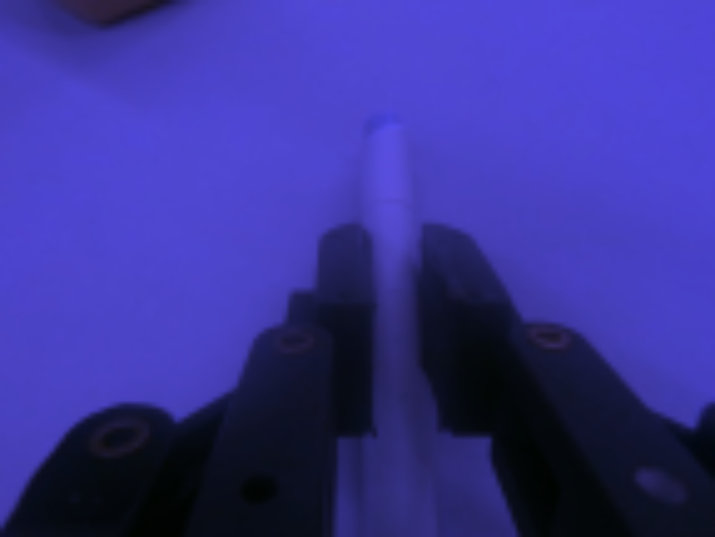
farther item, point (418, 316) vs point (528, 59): Point (528, 59)
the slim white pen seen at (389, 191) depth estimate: 10.5 centimeters
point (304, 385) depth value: 6.0 centimeters
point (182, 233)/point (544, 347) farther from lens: Point (182, 233)
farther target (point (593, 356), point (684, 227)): Point (684, 227)
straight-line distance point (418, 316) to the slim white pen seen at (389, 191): 3.0 centimeters
